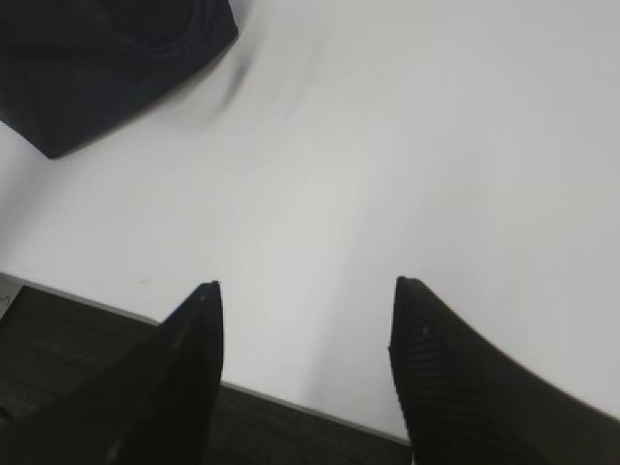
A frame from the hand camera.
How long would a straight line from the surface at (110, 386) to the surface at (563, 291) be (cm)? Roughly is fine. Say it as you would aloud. thirty-seven centimetres
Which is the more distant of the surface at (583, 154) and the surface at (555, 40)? the surface at (555, 40)
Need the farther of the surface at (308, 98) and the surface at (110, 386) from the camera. the surface at (308, 98)
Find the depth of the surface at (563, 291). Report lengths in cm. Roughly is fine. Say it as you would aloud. thirty-seven centimetres
